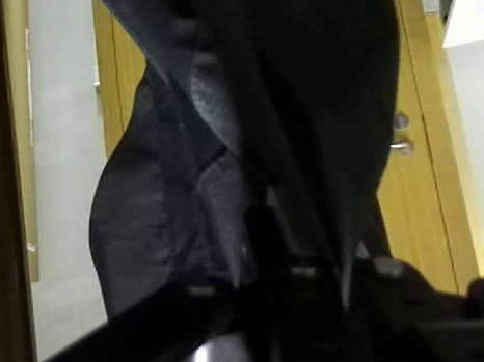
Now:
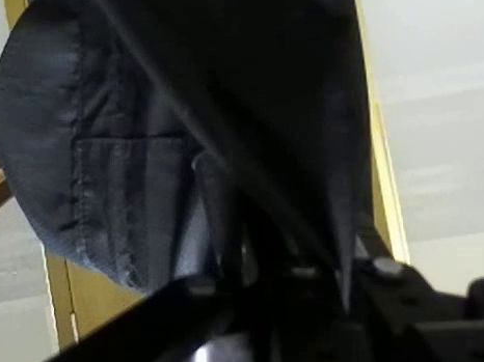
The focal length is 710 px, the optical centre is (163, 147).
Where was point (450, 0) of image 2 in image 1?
out of view
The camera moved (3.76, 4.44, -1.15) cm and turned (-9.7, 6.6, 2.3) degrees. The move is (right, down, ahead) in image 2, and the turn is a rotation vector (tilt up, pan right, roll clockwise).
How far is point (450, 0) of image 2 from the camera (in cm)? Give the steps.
Same point in image 1: out of view, so can't triangulate
Depth by eye ~ 211.0 cm
